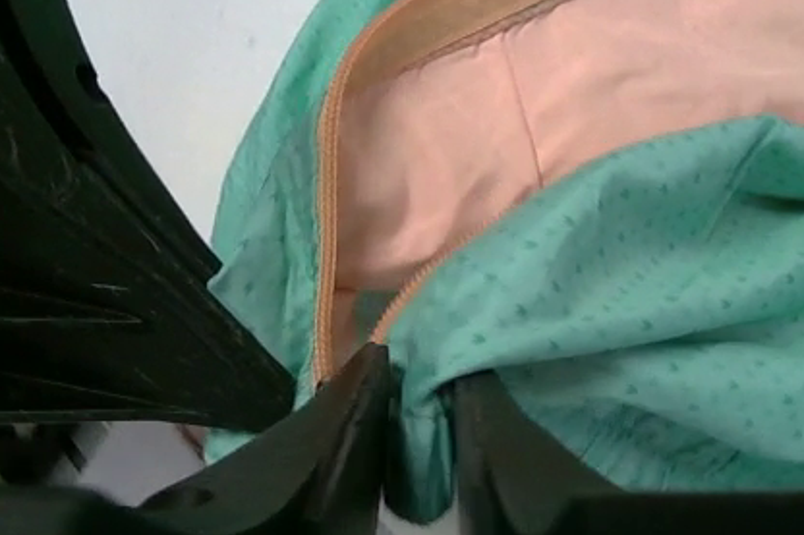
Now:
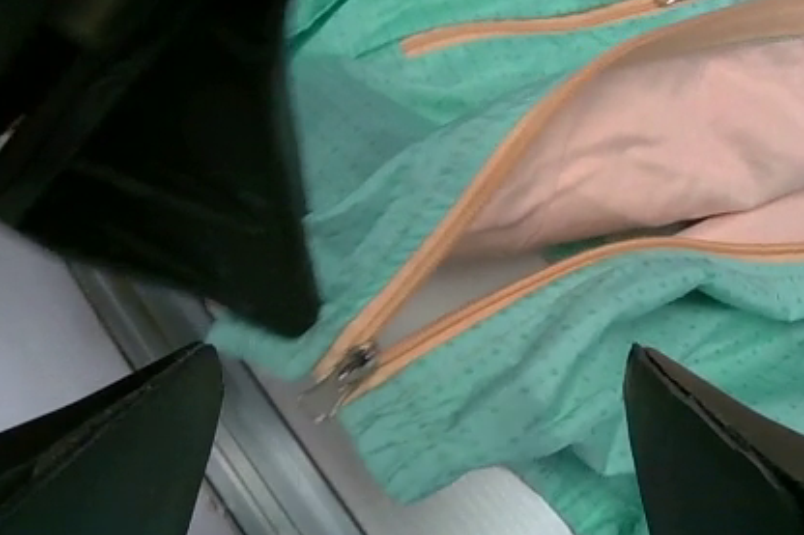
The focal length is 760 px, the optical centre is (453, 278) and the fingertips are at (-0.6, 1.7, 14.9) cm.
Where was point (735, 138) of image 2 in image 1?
[773, 25]
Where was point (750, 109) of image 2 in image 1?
out of view
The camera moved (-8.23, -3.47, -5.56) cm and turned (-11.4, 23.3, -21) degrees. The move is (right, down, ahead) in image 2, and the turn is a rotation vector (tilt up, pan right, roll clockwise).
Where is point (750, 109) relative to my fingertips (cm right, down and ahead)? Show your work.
Match in image 1: out of view, so can't triangulate
Depth by eye ≈ 28.8 cm
Right of the camera ≈ 11.4 cm
Down from the camera ≈ -6.5 cm
From the fingertips = (right, down, depth) − fingertips = (11.4, -6.5, 28.8) − (-0.6, 1.7, 14.9) = (12.0, -8.2, 13.9) cm
Is that point where the fingertips would close? no
